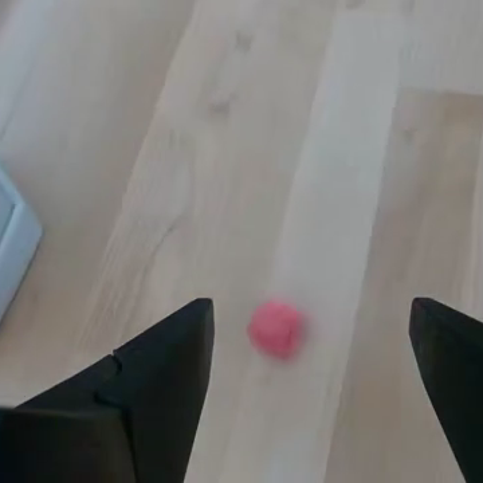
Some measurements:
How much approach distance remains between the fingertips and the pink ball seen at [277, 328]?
0.076 meters
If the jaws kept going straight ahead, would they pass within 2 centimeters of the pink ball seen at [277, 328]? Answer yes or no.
No
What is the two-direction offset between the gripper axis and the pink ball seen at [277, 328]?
Left 0.010 meters; down 0.047 meters
